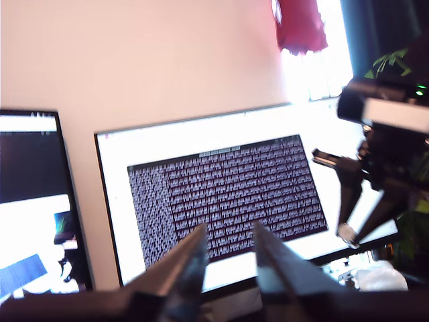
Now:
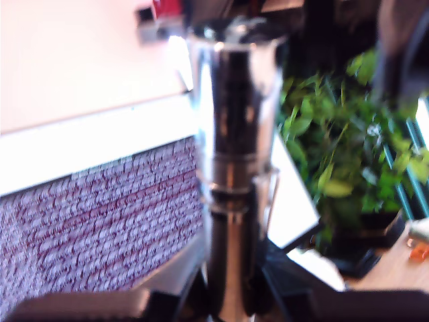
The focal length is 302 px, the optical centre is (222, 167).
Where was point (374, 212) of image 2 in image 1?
out of view
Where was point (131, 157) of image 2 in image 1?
[239, 147]
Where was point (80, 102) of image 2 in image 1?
[208, 102]
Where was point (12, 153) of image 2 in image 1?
[166, 134]
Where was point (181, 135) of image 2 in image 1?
[280, 135]
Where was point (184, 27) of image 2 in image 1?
moved
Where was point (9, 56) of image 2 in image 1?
[167, 66]
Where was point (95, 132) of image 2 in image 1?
[218, 126]
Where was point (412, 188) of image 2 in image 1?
out of view
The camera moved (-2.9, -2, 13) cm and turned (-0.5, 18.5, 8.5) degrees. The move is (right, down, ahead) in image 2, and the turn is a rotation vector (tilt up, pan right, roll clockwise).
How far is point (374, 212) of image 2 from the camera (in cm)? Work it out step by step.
Match in image 1: out of view, so can't triangulate
Estimated depth: about 75.7 cm
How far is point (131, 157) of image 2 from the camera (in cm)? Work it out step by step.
Match in image 1: (239, 147)
Lens distortion: small
Without the rotation = (239, 147) rotated by (0.5, -18.5, -8.5) degrees = (136, 149)
Shift in y = 149 - 157 = -8 px, too small to triangulate
Estimated depth: about 46.1 cm
